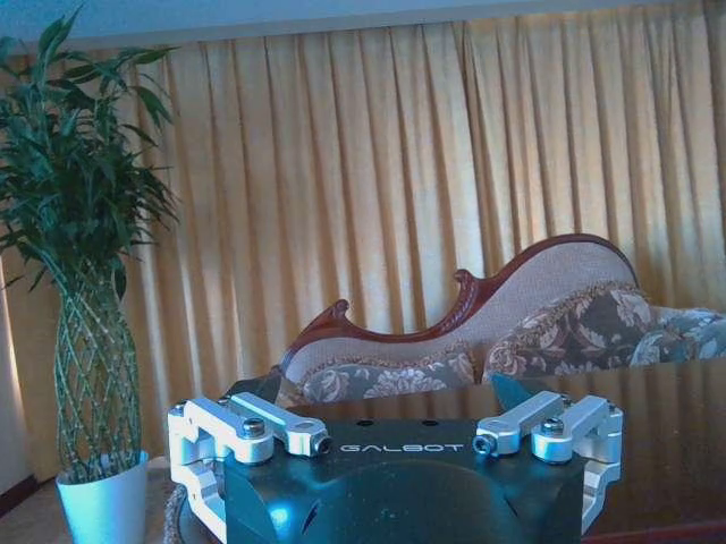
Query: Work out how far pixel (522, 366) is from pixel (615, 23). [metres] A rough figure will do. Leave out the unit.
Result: 2.2
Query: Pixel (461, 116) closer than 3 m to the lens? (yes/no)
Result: Yes
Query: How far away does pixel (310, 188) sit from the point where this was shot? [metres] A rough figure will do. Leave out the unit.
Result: 2.5
